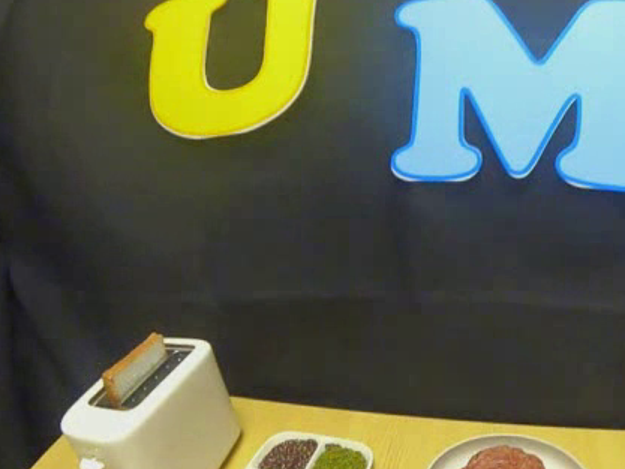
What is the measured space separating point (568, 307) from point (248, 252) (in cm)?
46.1

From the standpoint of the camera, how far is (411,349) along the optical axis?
0.669 meters

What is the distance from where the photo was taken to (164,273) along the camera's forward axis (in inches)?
31.29

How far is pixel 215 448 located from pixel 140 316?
0.335 m

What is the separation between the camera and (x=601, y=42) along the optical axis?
0.485m

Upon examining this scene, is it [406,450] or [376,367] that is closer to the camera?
[406,450]

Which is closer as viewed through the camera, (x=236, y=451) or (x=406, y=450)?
(x=406, y=450)

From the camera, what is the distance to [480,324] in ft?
2.035

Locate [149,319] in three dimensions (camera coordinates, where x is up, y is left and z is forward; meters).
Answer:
(-0.147, 0.294, 0.830)

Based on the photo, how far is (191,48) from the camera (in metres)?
0.697

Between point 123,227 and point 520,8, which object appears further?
point 123,227

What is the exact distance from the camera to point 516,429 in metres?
0.598

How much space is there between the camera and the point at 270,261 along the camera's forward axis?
28.44 inches

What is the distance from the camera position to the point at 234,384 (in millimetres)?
805

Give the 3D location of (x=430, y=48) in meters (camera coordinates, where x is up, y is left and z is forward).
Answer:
(0.278, -0.122, 0.577)

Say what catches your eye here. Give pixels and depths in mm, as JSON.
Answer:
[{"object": "white toaster", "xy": [152, 418], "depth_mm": 500}]

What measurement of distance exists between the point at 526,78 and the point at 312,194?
0.321m

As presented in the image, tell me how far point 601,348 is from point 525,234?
209mm
